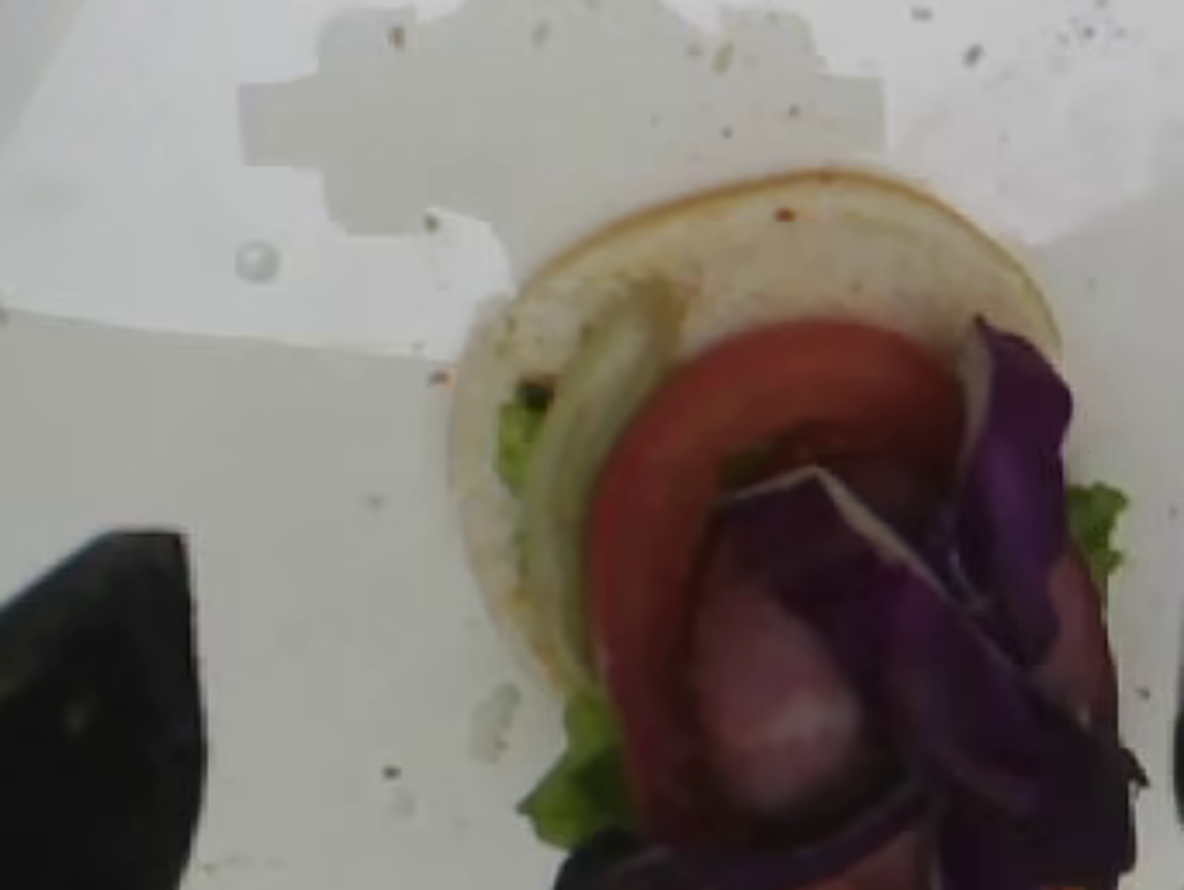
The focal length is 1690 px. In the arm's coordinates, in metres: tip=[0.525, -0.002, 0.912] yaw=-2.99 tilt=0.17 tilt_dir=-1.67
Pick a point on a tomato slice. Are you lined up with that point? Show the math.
Tomato slice: pixel (752, 434)
Where the gripper would land: (648, 301)
Offset right in the image: about 0.013 m
Offset up in the image: about -0.015 m
Image right, in the arm's axes = (cos(yaw), sin(yaw)) = (cos(-2.99), sin(-2.99)) = (-0.989, -0.151)
Image up, in the arm's axes = (-sin(yaw), cos(yaw)) = (0.151, -0.989)
Move = offset right * image right + offset up * image up = 0.013 * (-0.989, -0.151) + (-0.015) * (0.151, -0.989) = (-0.015, 0.013) m
Target = tip + move = (0.525, -0.002) + (-0.015, 0.013) = (0.510, 0.011) m
Length of the move = sqrt((-0.015)^2 + 0.013^2) = 0.01985 m
Lined up (within 0.02 m)? 0.01985 < 0.02, so yes
